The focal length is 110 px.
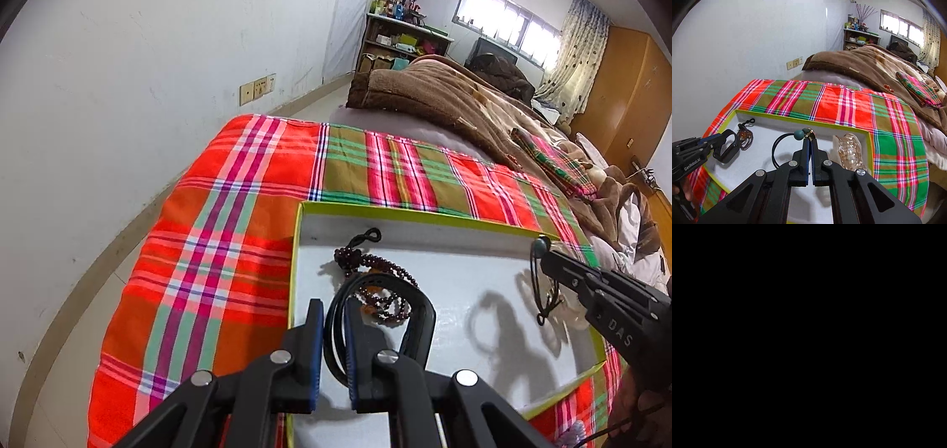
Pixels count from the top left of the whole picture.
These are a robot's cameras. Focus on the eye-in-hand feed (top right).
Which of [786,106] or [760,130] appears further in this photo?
[786,106]

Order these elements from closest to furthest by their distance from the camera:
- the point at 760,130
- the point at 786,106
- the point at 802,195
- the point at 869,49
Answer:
the point at 802,195 < the point at 760,130 < the point at 786,106 < the point at 869,49

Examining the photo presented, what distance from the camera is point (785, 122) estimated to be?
0.182 meters

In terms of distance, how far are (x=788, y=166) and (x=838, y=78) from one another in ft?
1.133

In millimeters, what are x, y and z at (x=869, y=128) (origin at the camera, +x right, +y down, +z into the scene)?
(122, 25, 188)

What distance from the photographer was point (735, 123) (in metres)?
0.203

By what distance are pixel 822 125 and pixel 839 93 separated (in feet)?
0.423

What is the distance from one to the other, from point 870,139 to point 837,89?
0.169m

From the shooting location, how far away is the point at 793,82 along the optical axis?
0.998 ft

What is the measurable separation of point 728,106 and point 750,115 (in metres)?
0.145

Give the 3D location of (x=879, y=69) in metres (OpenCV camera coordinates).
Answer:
(0.351, -0.229, 0.406)

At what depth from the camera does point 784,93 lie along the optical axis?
26.7 cm

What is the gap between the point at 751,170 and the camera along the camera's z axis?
14.0 cm

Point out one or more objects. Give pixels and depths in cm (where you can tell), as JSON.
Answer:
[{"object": "hair tie", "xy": [778, 146]}, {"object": "tray", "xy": [782, 118], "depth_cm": 17.9}, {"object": "plaid cloth", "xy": [843, 103], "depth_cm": 22.8}, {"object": "teal bead", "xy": [798, 134], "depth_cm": 12.3}]

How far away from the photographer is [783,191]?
4.9 cm

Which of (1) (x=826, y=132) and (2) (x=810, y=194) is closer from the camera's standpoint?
(2) (x=810, y=194)

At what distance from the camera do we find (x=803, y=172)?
7.0 centimetres

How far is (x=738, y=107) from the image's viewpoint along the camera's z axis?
250 mm
